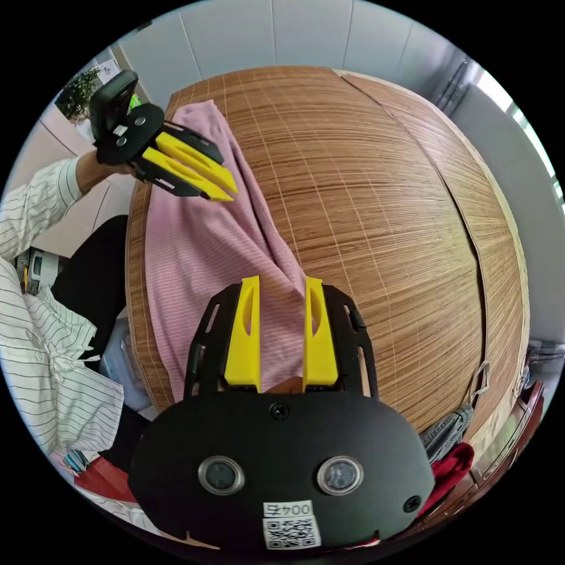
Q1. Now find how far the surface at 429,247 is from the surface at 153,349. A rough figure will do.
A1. 68 centimetres.

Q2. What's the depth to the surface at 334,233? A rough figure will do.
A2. 30 centimetres.

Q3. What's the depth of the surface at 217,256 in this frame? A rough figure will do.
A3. 27 centimetres.

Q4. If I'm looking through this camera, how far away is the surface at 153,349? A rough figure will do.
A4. 28 centimetres.

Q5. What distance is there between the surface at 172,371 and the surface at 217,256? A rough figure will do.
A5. 24 centimetres.

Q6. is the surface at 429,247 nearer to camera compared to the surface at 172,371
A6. No.

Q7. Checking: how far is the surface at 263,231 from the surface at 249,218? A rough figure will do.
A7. 4 centimetres.

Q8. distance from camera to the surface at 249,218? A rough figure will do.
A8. 28 centimetres.

